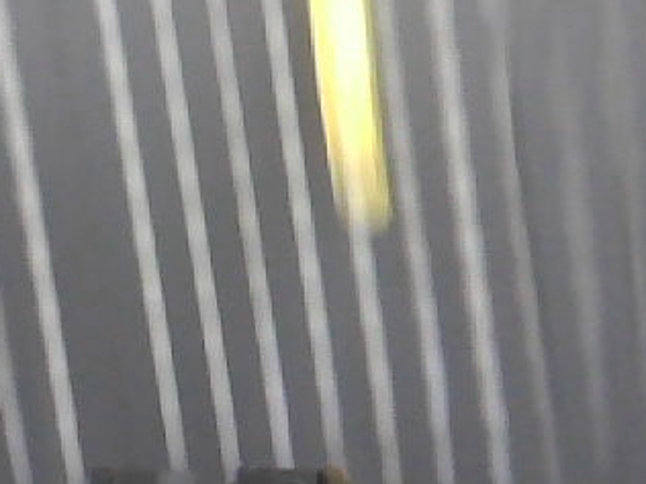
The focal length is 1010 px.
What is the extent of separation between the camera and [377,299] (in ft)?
1.026

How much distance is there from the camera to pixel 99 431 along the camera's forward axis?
1.001 ft

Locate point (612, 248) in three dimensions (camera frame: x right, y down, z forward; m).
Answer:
(0.087, 0.002, 0.322)

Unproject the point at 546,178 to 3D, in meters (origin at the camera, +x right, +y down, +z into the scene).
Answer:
(0.067, -0.019, 0.320)

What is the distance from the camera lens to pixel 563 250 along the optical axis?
32.0 cm

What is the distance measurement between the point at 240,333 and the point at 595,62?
0.445 feet

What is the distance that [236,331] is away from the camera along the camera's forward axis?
0.308m

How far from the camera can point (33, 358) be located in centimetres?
30.3

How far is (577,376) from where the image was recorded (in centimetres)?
32.1

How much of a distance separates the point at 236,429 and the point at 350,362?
4.1 centimetres

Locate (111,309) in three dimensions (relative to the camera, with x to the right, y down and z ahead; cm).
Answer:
(-6.5, 2.1, 30.5)

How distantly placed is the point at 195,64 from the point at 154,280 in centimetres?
6.7

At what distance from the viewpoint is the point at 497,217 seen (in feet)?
1.042

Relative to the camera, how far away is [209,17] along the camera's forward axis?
1.010 feet

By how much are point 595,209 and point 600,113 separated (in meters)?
0.029

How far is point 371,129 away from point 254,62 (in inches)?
1.61

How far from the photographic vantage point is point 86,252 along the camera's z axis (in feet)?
0.998

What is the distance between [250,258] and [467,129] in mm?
77
